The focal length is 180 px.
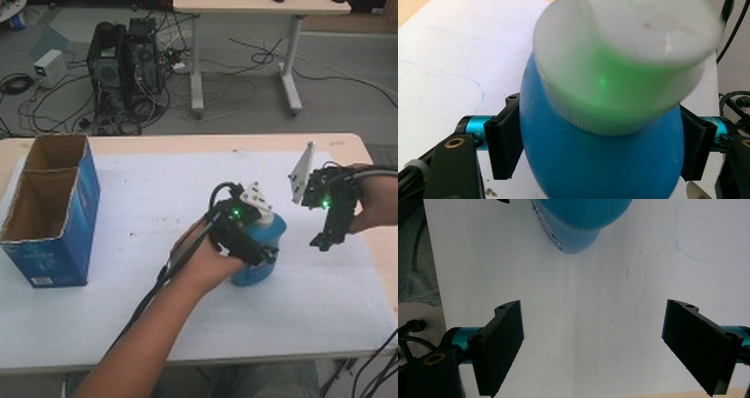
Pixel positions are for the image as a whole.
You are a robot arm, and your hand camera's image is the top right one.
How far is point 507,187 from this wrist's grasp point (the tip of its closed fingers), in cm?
14.1

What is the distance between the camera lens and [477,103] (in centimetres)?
23.6

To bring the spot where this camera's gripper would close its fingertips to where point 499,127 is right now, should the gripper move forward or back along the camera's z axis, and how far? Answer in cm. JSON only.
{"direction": "back", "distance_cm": 3.7}

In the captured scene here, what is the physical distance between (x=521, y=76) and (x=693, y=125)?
8.77 inches

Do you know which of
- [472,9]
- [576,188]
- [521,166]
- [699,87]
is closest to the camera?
[576,188]

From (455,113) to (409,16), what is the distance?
8.83 inches

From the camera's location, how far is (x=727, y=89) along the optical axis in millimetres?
1187

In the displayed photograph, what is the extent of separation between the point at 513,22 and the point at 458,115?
179 millimetres

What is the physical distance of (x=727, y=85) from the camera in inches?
47.30

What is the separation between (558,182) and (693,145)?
6.2 cm

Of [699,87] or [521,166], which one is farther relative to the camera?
[699,87]

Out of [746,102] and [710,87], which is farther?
[746,102]

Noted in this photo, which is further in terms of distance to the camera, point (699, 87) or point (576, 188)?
point (699, 87)

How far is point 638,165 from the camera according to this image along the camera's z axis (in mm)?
68

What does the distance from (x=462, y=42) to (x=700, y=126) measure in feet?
1.08

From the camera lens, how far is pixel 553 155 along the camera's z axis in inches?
2.74

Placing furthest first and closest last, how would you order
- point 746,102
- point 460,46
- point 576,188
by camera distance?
point 746,102, point 460,46, point 576,188

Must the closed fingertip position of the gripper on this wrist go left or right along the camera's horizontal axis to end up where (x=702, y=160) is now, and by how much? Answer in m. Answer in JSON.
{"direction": "right", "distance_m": 0.048}

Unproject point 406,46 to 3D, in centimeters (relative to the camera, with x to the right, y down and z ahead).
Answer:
(-26.1, -8.2, 27.9)

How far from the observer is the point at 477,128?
0.269 ft

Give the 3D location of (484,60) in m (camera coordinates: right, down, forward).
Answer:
(-0.134, -0.060, 0.270)

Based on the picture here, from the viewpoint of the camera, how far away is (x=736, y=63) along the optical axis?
4.233 ft

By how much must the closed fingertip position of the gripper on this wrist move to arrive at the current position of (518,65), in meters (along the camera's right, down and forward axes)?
(-0.091, -0.057, 0.153)

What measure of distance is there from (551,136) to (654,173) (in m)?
0.04

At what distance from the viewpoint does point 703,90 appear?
25.5 cm

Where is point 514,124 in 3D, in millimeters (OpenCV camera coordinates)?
(-29, 12, 88)

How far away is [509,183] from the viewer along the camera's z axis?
0.19 m
